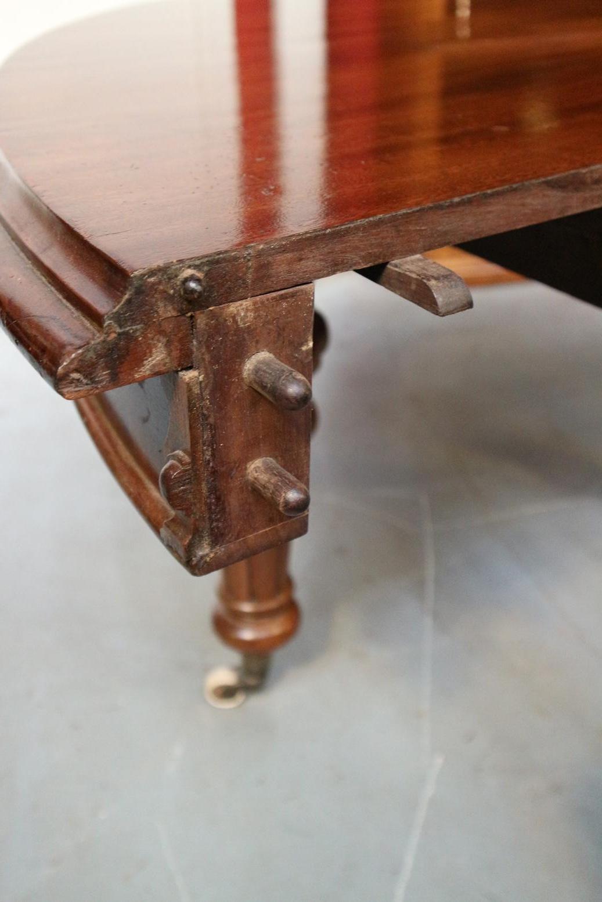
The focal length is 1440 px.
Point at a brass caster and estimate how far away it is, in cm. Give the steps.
Pixel: (235, 681)
Endpoints: (206, 700), (269, 660)
Apparent size = √((269 − 206)² + (700 − 660)²) = 75 px
Physical size ≈ 6.5 cm
Distance = focal length × physical size / apparent size = 1440 × 6.5 / 75 = 124.8 cm
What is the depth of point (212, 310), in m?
0.76
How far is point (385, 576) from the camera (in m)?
1.41
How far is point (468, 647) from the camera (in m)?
1.31
